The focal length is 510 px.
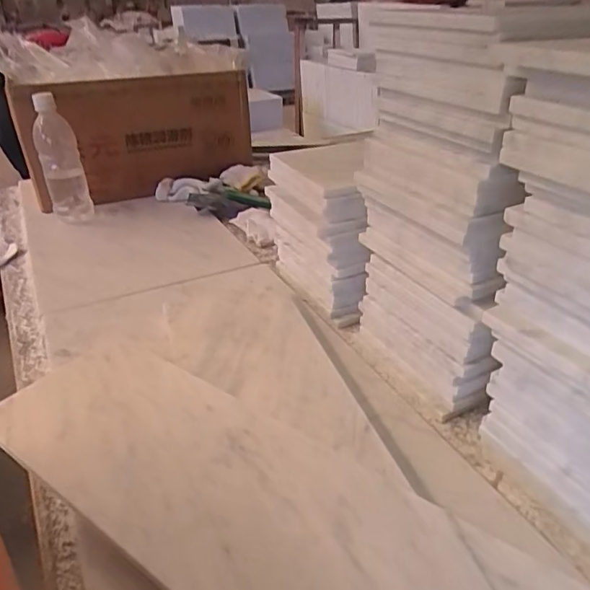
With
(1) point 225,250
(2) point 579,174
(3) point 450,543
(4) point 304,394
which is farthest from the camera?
(1) point 225,250

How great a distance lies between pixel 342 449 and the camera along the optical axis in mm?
416

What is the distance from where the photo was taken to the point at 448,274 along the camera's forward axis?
17.59 inches

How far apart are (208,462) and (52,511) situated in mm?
133

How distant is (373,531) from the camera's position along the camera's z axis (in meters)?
0.344

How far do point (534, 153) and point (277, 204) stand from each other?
397mm

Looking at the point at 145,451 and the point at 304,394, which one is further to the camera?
the point at 304,394

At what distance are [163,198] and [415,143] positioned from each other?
652mm

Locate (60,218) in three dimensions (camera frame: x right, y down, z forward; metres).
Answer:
(-0.420, -0.136, 0.917)

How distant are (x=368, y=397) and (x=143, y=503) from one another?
231mm

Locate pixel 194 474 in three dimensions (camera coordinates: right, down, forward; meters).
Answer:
(-0.076, 0.136, 0.388)

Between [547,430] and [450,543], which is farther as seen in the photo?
[547,430]

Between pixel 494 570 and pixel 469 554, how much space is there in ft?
0.053

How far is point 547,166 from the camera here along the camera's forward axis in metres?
0.310

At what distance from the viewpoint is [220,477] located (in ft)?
1.268

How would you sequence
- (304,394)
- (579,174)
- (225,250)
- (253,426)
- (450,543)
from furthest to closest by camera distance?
(225,250) > (304,394) > (253,426) > (450,543) > (579,174)

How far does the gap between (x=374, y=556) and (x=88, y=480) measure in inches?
8.48

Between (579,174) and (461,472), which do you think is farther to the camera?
(461,472)

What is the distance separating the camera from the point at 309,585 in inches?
12.39

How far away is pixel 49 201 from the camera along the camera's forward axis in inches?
35.39

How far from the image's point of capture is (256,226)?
2.761 ft

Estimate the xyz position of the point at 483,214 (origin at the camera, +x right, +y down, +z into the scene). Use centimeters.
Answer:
(14.9, -6.3, 40.5)

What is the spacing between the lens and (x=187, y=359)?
520 millimetres
